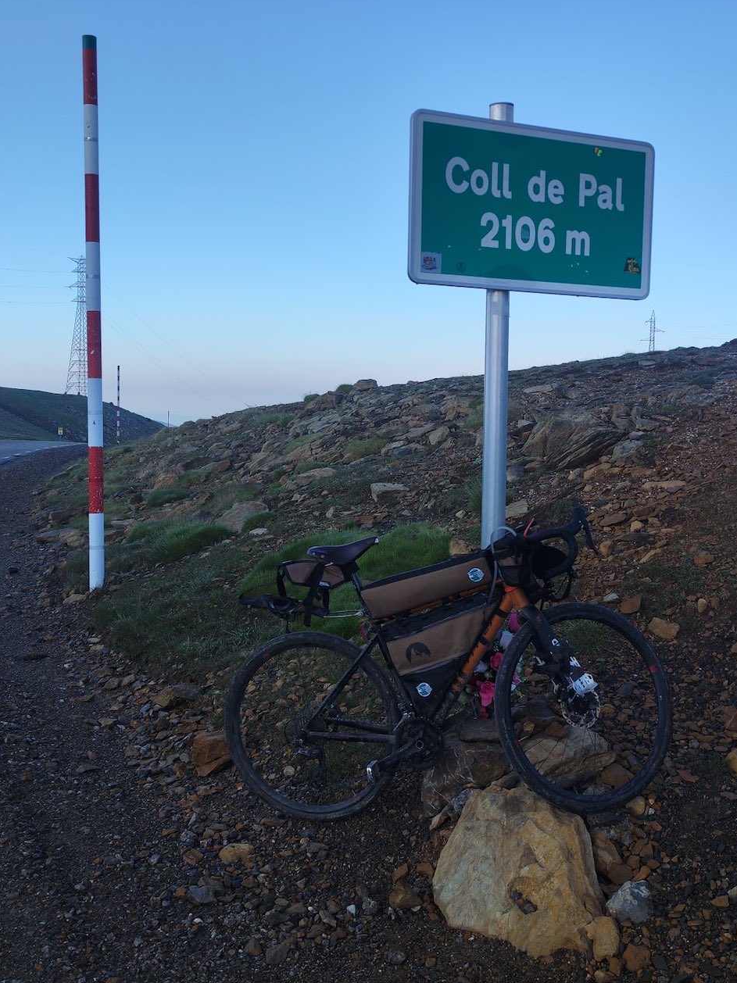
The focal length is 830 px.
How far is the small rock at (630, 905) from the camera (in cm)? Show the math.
Edge pixels: (605, 904), (653, 904)
True size: about 18.3 cm
Size in the image = 653 - 605 = 48 px
Depth = focal length * true size / size in the image = 830 * 18.3 / 48 = 316.4 cm
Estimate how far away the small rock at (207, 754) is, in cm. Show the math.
Edge pixels: (207, 731), (207, 776)
True size: about 25.0 cm
Size in the image = 776 - 731 = 45 px
Depth = focal length * true size / size in the image = 830 * 25.0 / 45 = 461.1 cm
